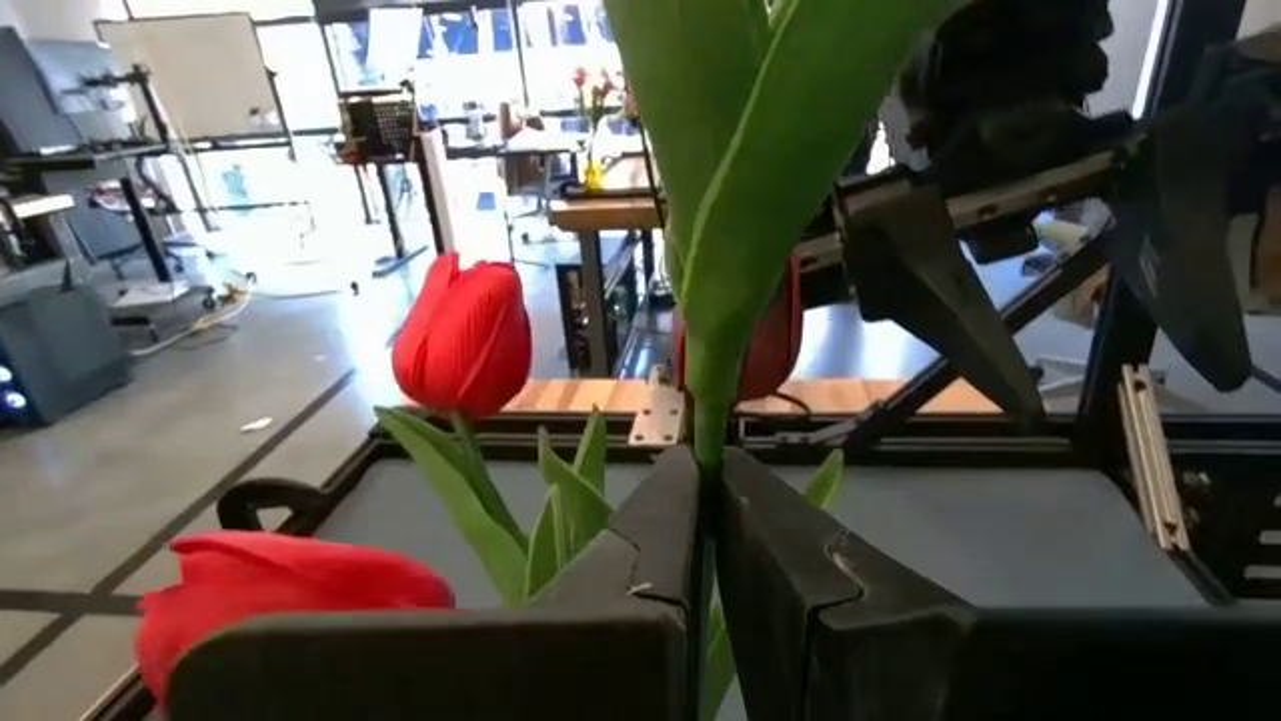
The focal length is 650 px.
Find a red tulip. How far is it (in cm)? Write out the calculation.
Pixel: (465, 347)
Opposite edges: (405, 322), (531, 352)
Size in pixels = √((531 − 405)² + (352 − 322)²) = 130 px
Physical size ≈ 3.6 cm
Distance = focal length × physical size / size in pixels = 650 × 3.6 / 130 = 18.0 cm
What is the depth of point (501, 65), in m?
4.331
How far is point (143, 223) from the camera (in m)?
3.696
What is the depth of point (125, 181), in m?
3.450
